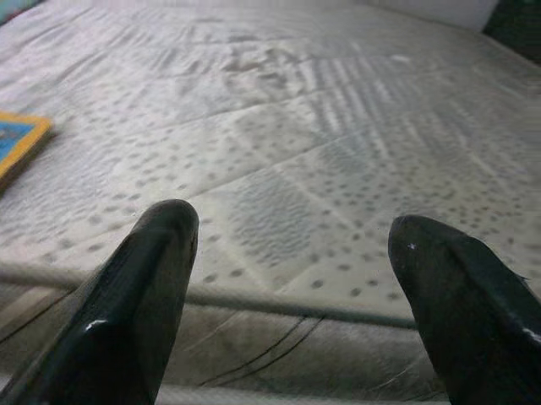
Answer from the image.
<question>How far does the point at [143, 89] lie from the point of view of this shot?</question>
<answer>37.4 centimeters</answer>
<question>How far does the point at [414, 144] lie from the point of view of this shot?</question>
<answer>42.3 centimeters</answer>
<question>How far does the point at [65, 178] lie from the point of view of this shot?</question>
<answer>24.9 centimeters</answer>
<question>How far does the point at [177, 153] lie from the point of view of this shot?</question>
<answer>30.0 centimeters</answer>
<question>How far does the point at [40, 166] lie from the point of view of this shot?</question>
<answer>25.2 centimeters</answer>
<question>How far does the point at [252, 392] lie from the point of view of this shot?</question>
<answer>21.8 centimeters</answer>
